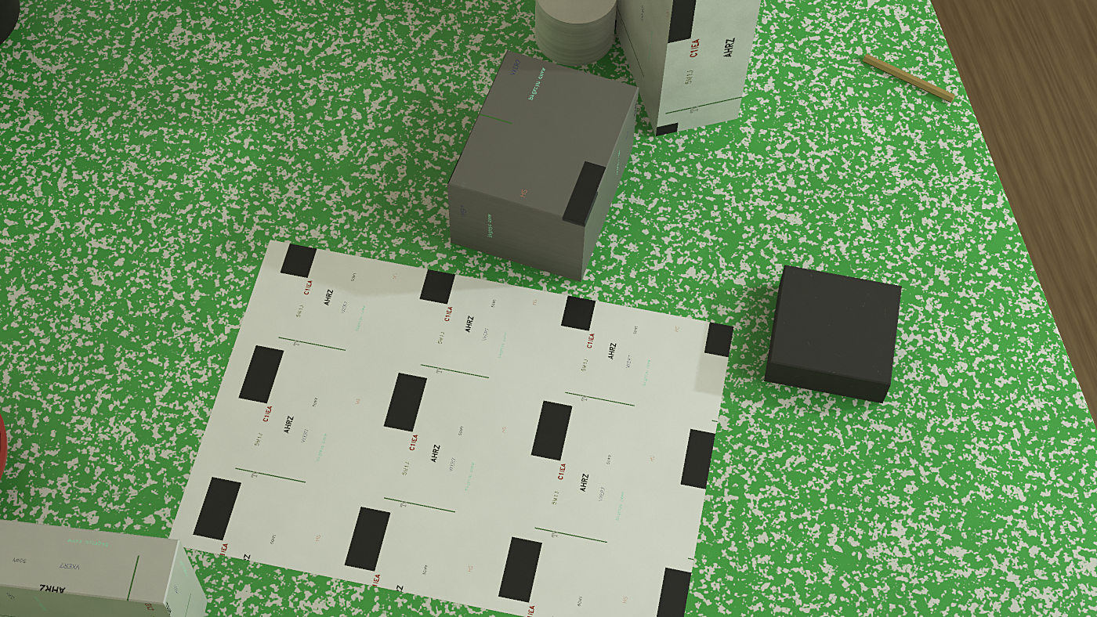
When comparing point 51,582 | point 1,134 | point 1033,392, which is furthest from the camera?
point 1,134

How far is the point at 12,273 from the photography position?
1.05 meters

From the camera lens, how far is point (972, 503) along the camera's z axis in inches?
38.72

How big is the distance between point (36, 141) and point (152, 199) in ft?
0.30

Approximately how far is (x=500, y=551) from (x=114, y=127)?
0.39 metres

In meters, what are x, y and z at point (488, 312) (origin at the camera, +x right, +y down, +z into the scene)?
(-0.037, 0.003, 1.040)

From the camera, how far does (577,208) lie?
999 mm

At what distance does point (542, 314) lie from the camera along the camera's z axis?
1.04m

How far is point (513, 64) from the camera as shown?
105.2 centimetres

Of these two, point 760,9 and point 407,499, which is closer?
point 407,499

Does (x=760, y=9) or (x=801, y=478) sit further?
(x=760, y=9)

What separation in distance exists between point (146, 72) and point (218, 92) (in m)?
0.05

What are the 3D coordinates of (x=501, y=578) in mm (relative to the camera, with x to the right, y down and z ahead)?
(-27, 153, 955)

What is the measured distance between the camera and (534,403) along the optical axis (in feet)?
3.31

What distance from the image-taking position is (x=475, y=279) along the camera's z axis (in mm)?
1052

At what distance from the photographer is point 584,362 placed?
1025 mm

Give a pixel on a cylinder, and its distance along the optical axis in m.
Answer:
(574,30), 1.104 m

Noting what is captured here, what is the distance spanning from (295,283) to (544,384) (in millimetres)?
170
